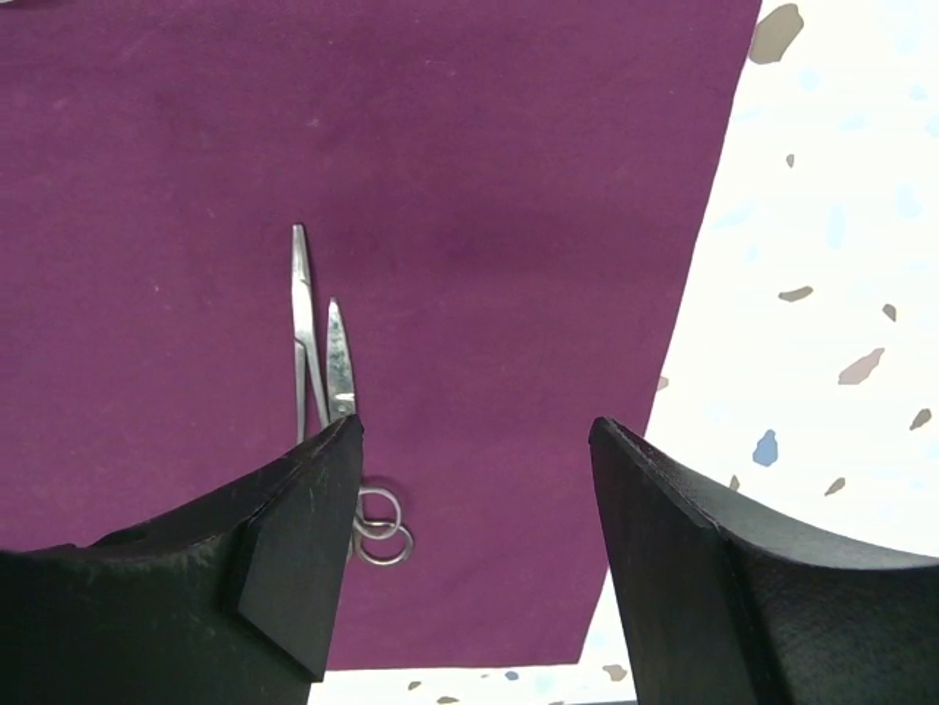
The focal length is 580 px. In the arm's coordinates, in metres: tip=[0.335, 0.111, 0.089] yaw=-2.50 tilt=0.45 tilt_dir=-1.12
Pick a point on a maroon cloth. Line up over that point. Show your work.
Maroon cloth: pixel (493, 165)
Spot straight below the gripper: (459, 322)
Error right in the image ≈ 0.012 m
Error up in the image ≈ 0.057 m
Image right, in the arm's axes = (cos(yaw), sin(yaw)) = (cos(-2.50), sin(-2.50)) = (-0.801, -0.598)
Image up, in the arm's axes = (-sin(yaw), cos(yaw)) = (0.598, -0.801)
Move = error right · image right + error up · image up = 0.012 · (-0.801, -0.598) + 0.057 · (0.598, -0.801) = (0.024, -0.053) m
Goal = tip + move = (0.335, 0.111) + (0.024, -0.053) = (0.359, 0.058) m
Distance to move = √(0.024² + (-0.053)²) = 0.058 m
Lined up to begin with (within 0.02 m)? 0.058 ≥ 0.02, so no
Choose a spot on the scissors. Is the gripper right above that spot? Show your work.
Scissors: pixel (333, 395)
Spot straight below the gripper: (459, 322)
Error right in the image ≈ -0.051 m
Error up in the image ≈ -0.029 m
Image right, in the arm's axes = (cos(yaw), sin(yaw)) = (cos(-2.50), sin(-2.50)) = (-0.801, -0.598)
Image up, in the arm's axes = (-sin(yaw), cos(yaw)) = (0.598, -0.801)
Move = error right · image right + error up · image up = -0.051 · (-0.801, -0.598) + (-0.029) · (0.598, -0.801) = (0.024, 0.054) m
Goal = tip + move = (0.335, 0.111) + (0.024, 0.054) = (0.359, 0.165) m
Distance to move = √(0.024² + 0.054²) = 0.059 m
Lined up (within 0.02 m)? 0.059 ≥ 0.02, so no
